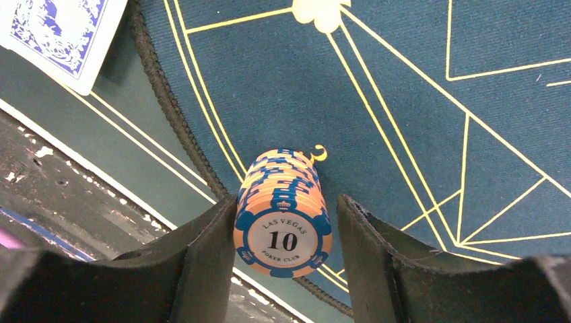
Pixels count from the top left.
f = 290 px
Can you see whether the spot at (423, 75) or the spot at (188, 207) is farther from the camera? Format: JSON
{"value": "spot at (188, 207)"}

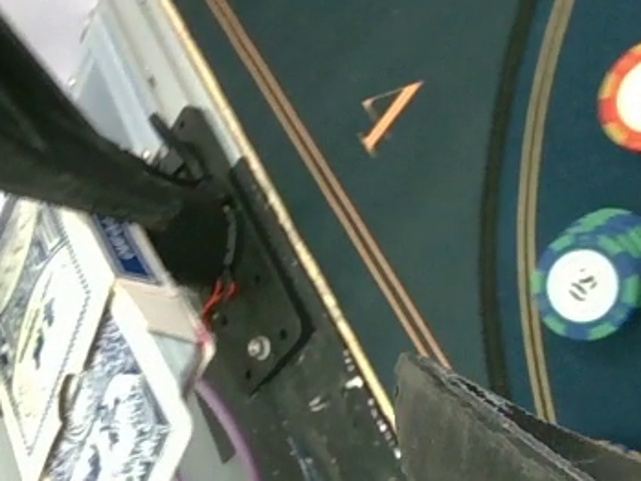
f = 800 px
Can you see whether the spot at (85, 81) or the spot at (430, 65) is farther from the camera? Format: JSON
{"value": "spot at (85, 81)"}

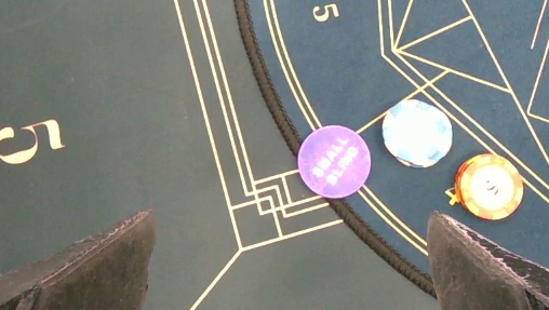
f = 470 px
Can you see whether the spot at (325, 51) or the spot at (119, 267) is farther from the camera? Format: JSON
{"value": "spot at (325, 51)"}

